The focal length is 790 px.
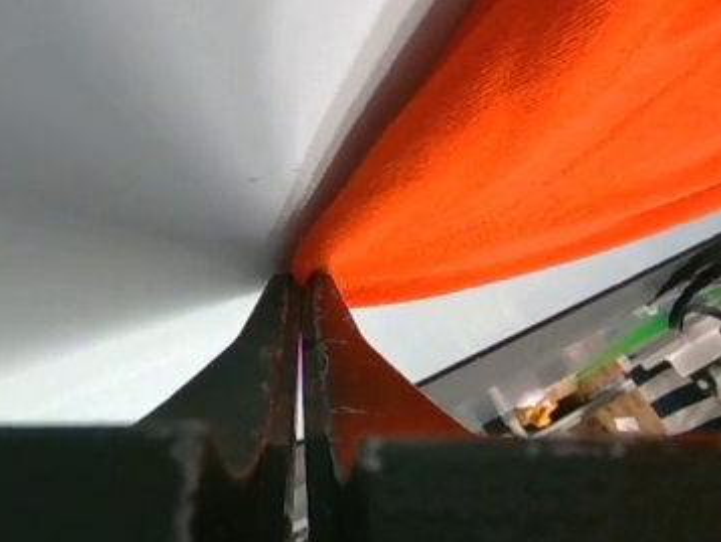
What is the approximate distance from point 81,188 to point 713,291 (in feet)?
2.036

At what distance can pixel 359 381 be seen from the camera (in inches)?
3.68

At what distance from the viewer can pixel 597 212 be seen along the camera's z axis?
0.678 feet

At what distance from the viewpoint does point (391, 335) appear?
0.262 meters

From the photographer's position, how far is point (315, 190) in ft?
0.409

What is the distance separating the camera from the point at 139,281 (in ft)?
0.393

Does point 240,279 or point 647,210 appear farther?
point 647,210

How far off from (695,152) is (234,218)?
13.9 centimetres

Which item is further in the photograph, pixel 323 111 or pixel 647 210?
pixel 647 210

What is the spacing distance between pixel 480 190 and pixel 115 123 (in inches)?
3.18

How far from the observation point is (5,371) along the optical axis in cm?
12.3

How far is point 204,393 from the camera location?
0.293 feet

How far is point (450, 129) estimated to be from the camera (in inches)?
4.84

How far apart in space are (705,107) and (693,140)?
1.6 centimetres

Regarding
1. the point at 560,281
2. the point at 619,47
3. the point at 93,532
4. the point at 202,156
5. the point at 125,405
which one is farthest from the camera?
the point at 560,281

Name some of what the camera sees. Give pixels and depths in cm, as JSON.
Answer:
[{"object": "orange cloth", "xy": [625, 31], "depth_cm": 12.1}]

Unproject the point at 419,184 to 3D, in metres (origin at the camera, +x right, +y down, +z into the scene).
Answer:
(0.010, -0.015, 0.132)

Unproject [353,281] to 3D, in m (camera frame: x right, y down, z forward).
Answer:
(-0.002, 0.002, 0.161)
